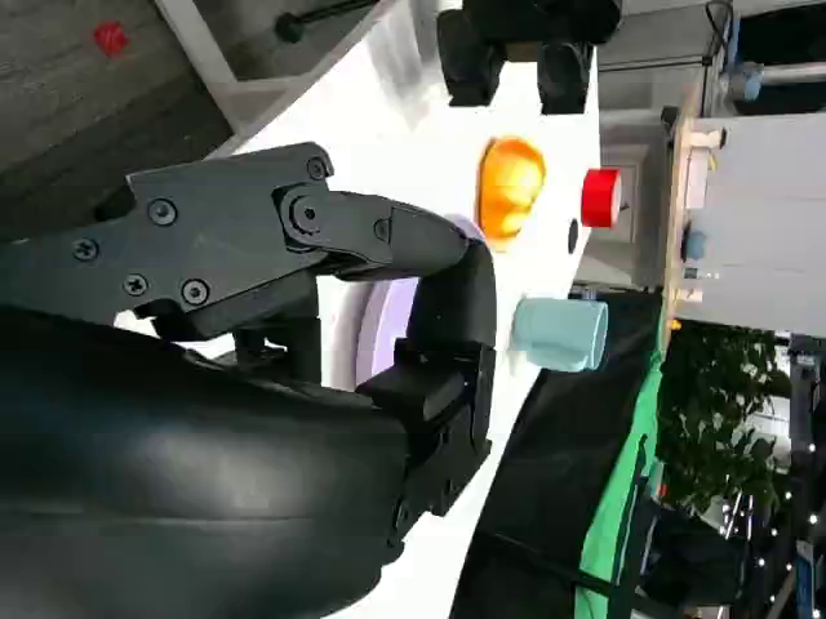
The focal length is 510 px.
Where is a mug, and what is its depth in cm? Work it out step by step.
Location: (562, 332)
Edge pixels: (555, 370), (561, 300)
Apparent size = √((561 - 555)² + (370 - 300)²) = 70 px
Physical size ≈ 8.2 cm
Distance = focal length × physical size / apparent size = 510 × 8.2 / 70 = 59.7 cm
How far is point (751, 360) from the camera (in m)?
4.060
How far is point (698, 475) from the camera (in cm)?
413.8
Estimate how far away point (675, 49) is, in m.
2.116
